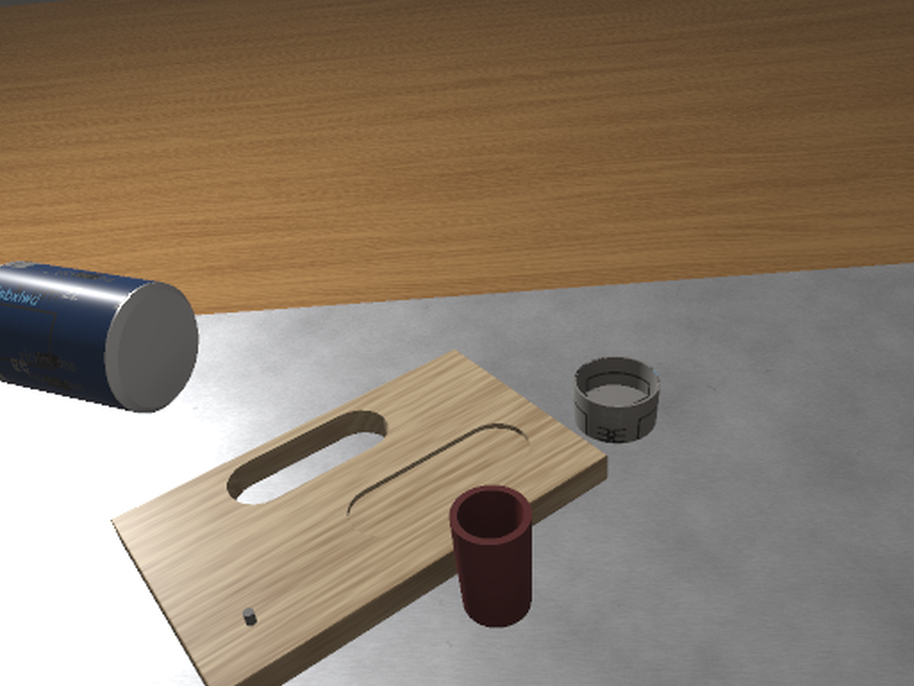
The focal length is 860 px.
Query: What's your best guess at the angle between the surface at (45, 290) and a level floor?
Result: 15°
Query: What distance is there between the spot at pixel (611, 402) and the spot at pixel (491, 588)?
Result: 0.153 metres
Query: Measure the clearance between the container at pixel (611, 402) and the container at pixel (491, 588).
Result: 0.096 metres
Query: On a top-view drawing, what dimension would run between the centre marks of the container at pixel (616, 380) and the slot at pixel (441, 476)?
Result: 0.105 metres
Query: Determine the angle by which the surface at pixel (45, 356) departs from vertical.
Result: 17°
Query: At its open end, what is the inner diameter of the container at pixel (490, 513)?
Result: 0.026 metres
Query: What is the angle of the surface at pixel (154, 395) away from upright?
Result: 1°
